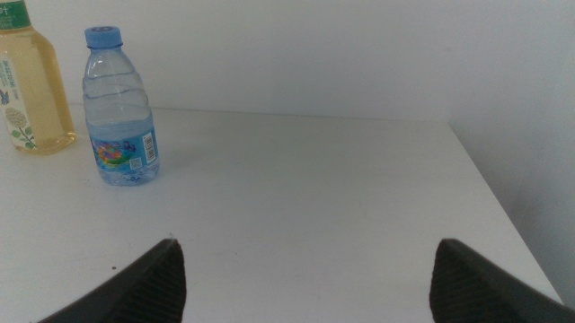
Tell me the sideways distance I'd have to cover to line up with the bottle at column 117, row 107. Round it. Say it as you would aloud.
seventeen centimetres left
